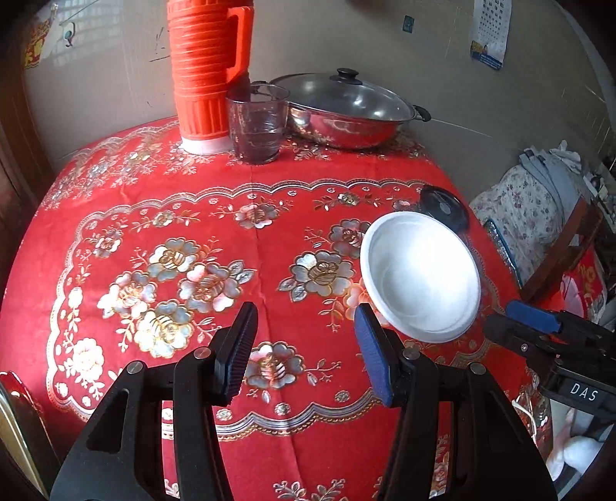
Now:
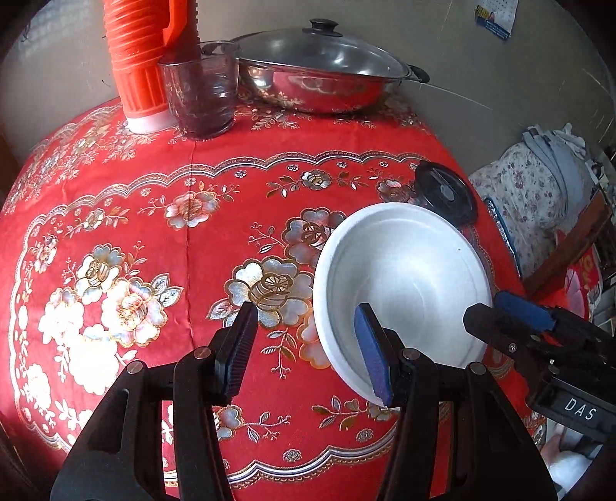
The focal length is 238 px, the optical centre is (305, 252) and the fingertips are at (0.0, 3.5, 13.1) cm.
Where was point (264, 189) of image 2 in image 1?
[311, 205]
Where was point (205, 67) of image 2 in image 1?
[261, 106]
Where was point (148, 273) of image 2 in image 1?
[224, 259]
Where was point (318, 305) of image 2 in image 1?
[357, 282]
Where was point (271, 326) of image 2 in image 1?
[325, 295]
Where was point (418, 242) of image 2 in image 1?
[423, 240]
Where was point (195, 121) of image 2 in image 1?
[251, 149]
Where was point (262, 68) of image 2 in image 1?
[301, 110]
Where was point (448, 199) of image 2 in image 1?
[446, 213]
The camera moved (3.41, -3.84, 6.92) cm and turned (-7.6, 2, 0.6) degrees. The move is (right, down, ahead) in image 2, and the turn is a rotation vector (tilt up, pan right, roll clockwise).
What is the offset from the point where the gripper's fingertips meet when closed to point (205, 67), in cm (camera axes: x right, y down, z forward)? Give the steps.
Same point in image 1: (261, 106)
Lens distortion: too large to triangulate
Depth: about 15.7 cm
Right of the camera: about -9.4 cm
Down from the camera: about -17.3 cm
From the fingertips = (right, down, depth) - fingertips = (-9.4, -17.3, 15.7) - (0.0, 3.5, 13.1) = (-9.4, -20.8, 2.6) cm
Between the fingers? no
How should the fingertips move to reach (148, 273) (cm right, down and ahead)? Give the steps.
Same point in image 1: (224, 259)
Lens distortion: too large to triangulate
Depth: about 15.7 cm
Right of the camera: about -12.4 cm
Down from the camera: about 1.7 cm
From the fingertips = (right, down, depth) - fingertips = (-12.4, 1.7, 15.7) - (0.0, 3.5, 13.1) = (-12.4, -1.8, 2.6) cm
Between the fingers? no
